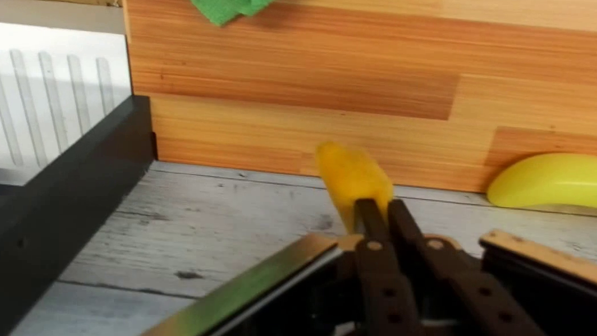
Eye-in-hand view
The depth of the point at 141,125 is 27.3 centimetres.
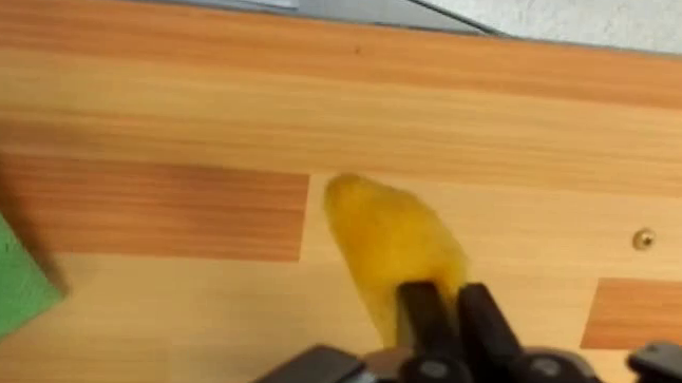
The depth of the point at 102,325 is 24.3 centimetres.
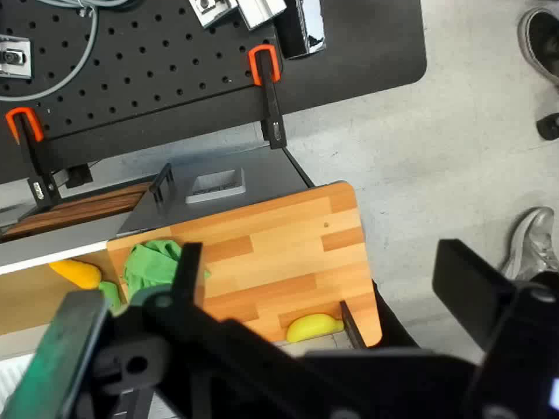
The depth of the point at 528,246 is 132.2 centimetres.
